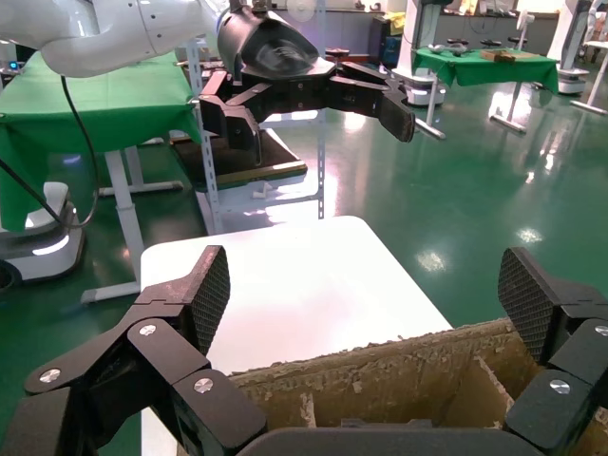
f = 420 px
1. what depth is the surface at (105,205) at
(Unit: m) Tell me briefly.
Looking through the camera, the surface at (105,205) is about 2.37 m away.
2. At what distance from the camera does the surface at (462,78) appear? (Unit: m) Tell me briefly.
From the viewpoint of this photo, the surface at (462,78) is 3.09 m away.
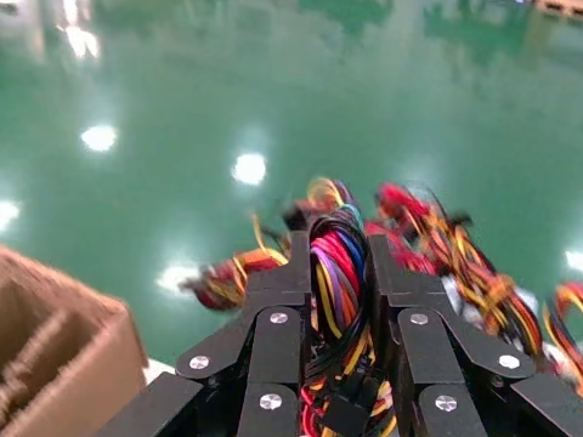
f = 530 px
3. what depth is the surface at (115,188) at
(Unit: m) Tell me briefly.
Looking through the camera, the surface at (115,188) is about 2.16 m away.
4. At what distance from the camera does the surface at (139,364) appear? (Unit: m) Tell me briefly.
From the viewpoint of this photo, the surface at (139,364) is 0.54 m away.
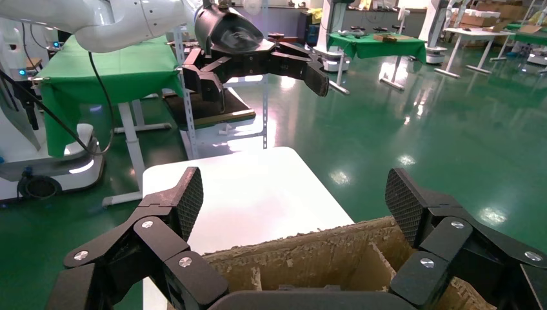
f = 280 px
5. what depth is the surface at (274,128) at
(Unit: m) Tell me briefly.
Looking through the camera, the surface at (274,128) is about 2.63 m away.
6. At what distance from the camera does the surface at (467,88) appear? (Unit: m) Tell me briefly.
From the viewpoint of this photo, the surface at (467,88) is 3.85 m away.
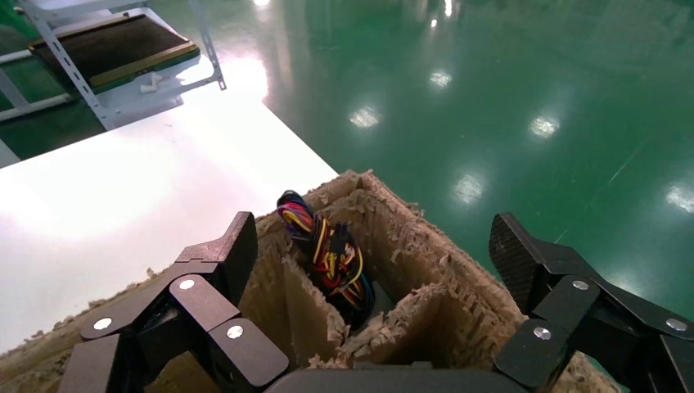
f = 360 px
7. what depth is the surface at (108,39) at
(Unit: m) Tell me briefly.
Looking through the camera, the surface at (108,39) is about 1.58 m away.
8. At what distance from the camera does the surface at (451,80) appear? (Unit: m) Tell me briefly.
From the viewpoint of this photo, the surface at (451,80) is 2.05 m away.
